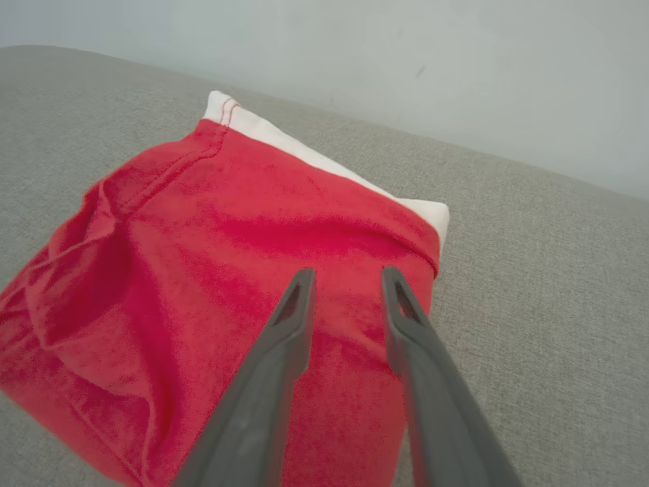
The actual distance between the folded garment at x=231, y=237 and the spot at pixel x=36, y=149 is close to 234 millimeters.
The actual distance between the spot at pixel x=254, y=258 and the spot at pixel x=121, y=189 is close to 76 millimeters.
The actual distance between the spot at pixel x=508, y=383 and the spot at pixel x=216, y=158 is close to 192 millimeters.
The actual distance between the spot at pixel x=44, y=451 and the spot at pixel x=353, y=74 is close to 468 millimeters.
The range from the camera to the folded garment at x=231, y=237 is 161 millimeters.
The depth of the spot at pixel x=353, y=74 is 448 millimeters.
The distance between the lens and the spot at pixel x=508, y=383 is 153 millimeters.
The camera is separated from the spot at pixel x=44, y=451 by 149 millimeters.
